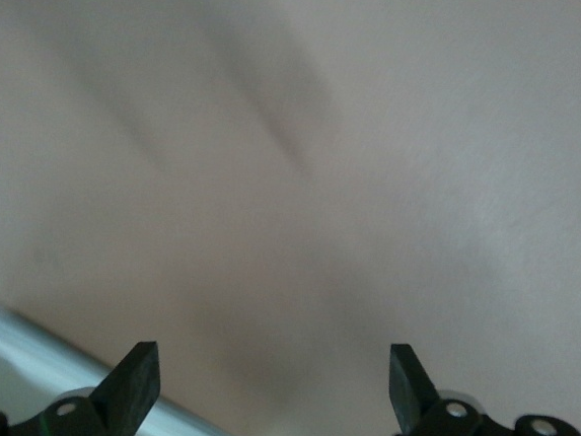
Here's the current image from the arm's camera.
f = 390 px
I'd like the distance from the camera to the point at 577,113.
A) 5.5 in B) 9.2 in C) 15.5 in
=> B) 9.2 in
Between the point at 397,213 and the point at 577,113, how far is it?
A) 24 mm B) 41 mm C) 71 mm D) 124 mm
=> D) 124 mm
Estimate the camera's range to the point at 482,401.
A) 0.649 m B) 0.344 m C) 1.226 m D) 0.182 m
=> B) 0.344 m
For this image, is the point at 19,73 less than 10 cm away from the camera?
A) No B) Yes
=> A) No
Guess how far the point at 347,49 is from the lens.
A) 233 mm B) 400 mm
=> A) 233 mm
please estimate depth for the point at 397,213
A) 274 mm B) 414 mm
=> A) 274 mm
